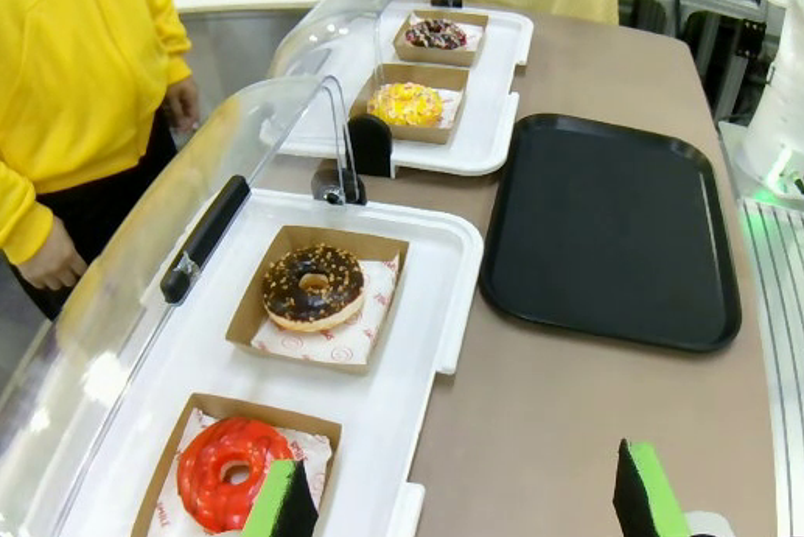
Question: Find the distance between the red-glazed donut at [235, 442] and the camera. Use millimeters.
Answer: 395mm or so.

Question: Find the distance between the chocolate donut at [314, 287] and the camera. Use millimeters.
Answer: 492mm or so.

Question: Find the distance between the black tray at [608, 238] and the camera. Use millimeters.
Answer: 580mm or so.

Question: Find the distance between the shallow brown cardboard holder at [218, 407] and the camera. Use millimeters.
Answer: 428mm or so.

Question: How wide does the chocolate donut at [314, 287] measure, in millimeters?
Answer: I'd put it at 92mm.

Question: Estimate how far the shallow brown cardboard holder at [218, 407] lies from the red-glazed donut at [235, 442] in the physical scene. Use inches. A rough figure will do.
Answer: About 2in, straight-line.

